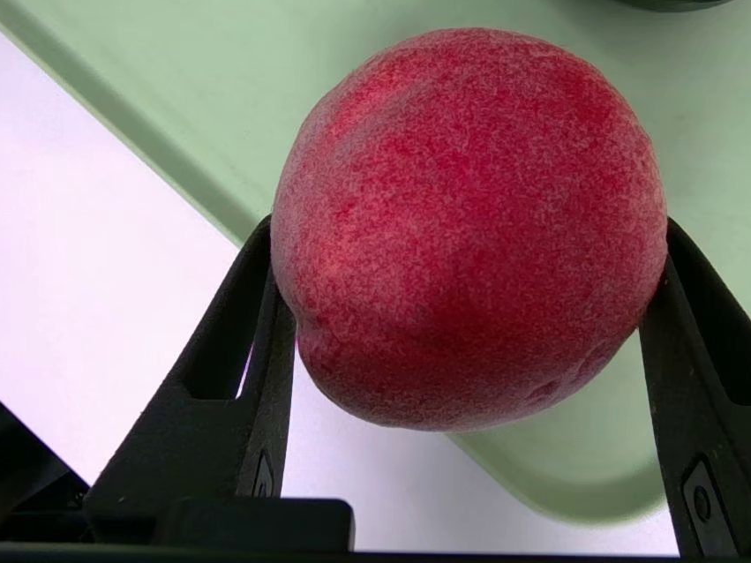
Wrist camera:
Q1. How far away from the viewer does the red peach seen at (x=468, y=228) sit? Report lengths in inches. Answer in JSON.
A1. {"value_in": 3}

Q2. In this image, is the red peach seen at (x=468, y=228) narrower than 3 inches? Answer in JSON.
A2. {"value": true}

